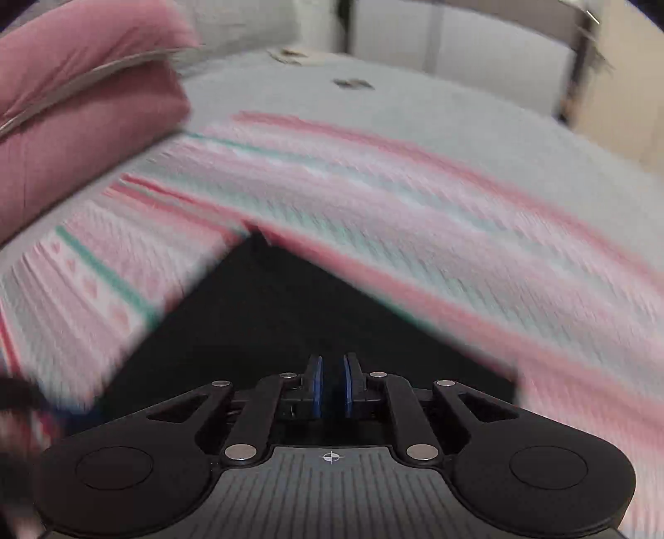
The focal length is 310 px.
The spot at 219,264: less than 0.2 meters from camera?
no
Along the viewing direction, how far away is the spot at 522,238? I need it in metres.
0.336
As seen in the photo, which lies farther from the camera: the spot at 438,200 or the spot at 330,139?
spot at 330,139
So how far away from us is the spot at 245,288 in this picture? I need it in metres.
0.253
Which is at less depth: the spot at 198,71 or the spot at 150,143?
spot at 150,143
